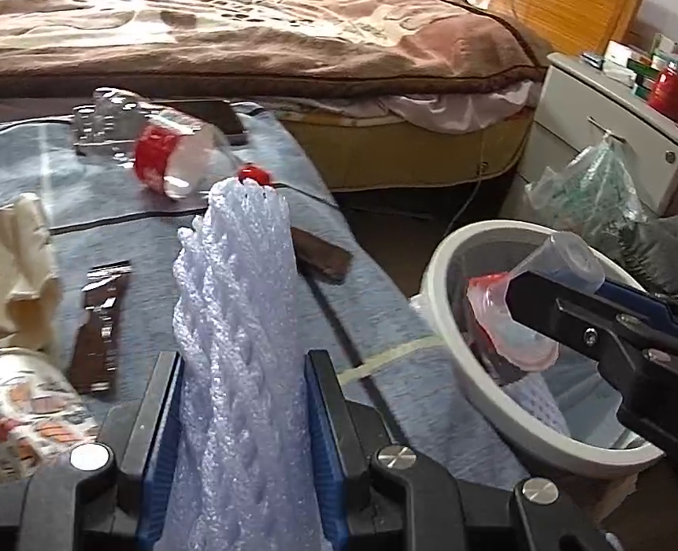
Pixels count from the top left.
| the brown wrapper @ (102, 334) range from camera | 8.9 inches |
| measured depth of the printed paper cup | 5.8 inches |
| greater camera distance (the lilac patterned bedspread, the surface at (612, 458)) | Not in view |
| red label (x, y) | (161, 155) |
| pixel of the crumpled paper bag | (11, 281) |
